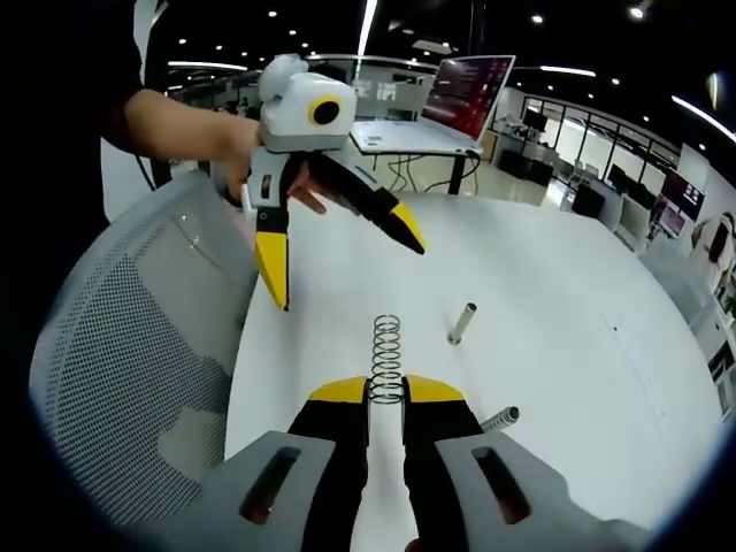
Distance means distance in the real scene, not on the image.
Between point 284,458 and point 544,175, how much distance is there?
5554 mm

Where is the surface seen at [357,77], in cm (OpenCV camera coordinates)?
(-44.9, -435.0, 414.7)

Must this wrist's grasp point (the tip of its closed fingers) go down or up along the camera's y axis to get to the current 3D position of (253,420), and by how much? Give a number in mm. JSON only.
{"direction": "down", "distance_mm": 72}

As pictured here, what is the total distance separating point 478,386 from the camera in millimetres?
218

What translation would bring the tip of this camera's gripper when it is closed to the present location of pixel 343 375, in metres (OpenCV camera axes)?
(-0.037, 0.038, 0.096)

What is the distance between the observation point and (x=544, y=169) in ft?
12.478

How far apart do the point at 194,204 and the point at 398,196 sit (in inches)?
17.76

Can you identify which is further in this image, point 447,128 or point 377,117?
point 377,117

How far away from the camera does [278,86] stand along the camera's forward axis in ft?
0.451

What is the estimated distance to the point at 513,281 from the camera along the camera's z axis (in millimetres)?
356

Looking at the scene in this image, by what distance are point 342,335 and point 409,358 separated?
0.077 meters

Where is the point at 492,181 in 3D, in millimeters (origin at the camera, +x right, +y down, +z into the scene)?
(1945, -1544, 3582)

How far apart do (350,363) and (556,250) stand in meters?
0.524

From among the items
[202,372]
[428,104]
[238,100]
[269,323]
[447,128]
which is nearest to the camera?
[202,372]

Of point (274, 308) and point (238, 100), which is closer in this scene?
point (274, 308)

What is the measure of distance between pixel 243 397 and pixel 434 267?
308mm

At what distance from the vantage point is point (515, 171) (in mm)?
4043

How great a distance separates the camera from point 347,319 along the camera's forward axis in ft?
0.908

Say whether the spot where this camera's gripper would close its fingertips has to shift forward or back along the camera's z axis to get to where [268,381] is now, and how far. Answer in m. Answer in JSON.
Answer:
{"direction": "forward", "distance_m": 0.080}

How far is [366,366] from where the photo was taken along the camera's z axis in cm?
23.2

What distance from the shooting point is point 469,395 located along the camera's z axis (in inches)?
8.28

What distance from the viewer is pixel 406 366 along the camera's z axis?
0.235 meters

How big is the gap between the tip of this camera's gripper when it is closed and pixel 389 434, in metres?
0.095

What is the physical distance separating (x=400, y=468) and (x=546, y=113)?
22.230 feet

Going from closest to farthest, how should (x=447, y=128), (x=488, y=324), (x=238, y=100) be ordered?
(x=488, y=324) < (x=447, y=128) < (x=238, y=100)

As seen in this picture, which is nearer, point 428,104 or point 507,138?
point 428,104

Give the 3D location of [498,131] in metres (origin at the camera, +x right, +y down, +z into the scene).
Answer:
(2.537, -2.954, 4.028)
